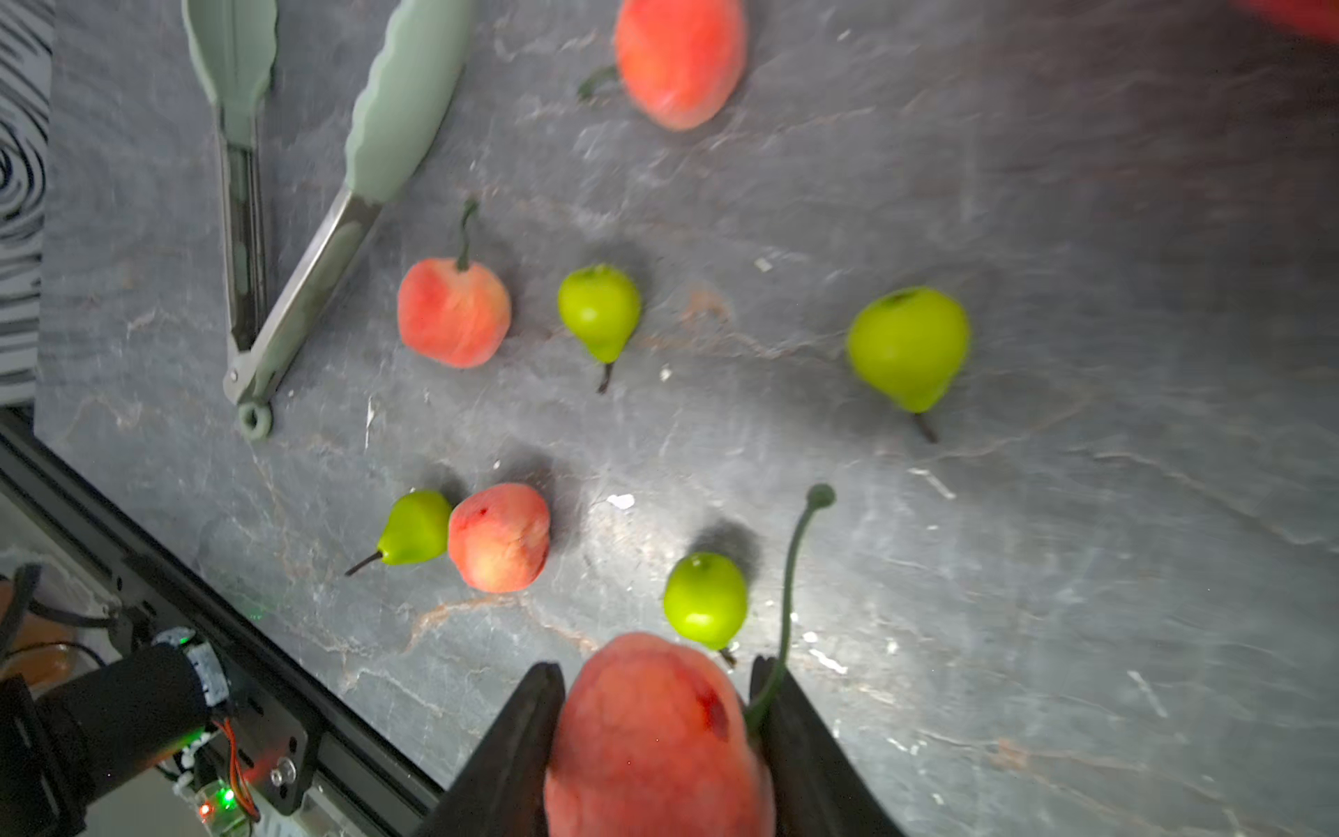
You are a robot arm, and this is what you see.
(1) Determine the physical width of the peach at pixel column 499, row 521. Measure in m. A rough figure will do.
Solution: 0.04 m
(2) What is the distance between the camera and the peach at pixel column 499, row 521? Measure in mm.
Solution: 184 mm
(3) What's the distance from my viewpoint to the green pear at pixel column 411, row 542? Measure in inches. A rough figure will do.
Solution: 8 in
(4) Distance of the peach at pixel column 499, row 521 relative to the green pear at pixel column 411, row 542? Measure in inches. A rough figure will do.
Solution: 2 in
